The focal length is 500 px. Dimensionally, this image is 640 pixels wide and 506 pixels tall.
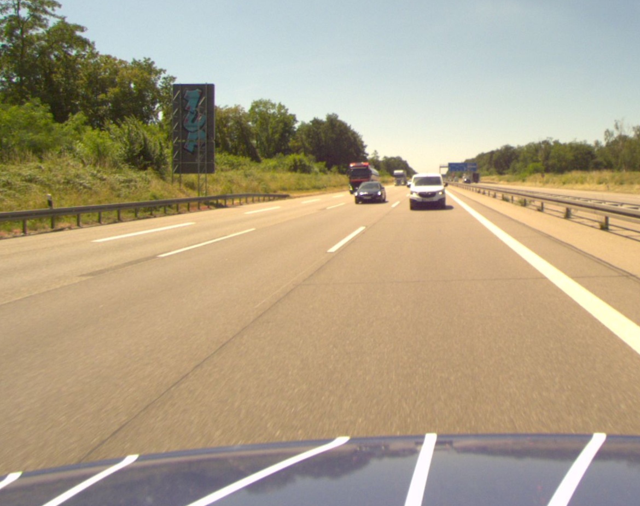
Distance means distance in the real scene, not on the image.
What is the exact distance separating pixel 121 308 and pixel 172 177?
101ft

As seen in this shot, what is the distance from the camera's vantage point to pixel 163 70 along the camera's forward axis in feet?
225

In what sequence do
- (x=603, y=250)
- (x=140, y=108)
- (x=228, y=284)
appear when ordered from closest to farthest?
(x=228, y=284)
(x=603, y=250)
(x=140, y=108)

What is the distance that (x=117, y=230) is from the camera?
21.4m

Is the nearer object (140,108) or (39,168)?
(39,168)

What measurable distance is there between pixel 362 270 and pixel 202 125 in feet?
102

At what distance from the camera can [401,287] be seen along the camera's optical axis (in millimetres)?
7637

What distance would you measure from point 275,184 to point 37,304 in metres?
44.6

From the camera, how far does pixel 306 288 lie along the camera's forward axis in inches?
321

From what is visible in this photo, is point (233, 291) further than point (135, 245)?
No

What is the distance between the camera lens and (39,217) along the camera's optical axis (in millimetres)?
20784

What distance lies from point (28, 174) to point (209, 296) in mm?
21057

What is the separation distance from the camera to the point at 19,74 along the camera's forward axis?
4812 cm

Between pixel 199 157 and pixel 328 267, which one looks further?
pixel 199 157

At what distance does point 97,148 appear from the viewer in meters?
33.4

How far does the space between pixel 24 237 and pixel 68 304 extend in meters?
13.3

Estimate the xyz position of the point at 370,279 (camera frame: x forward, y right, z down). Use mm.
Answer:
(8494, 927, 425)

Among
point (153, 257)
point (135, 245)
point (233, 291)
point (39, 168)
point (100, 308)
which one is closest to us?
point (100, 308)

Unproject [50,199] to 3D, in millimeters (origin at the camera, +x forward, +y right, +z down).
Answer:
(21334, -9645, -2179)

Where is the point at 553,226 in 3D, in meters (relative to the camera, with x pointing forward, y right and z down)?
(14.49, 7.37, -0.75)

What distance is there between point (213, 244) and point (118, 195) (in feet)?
54.7

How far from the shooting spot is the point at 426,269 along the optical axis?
890cm

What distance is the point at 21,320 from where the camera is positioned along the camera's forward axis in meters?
7.59
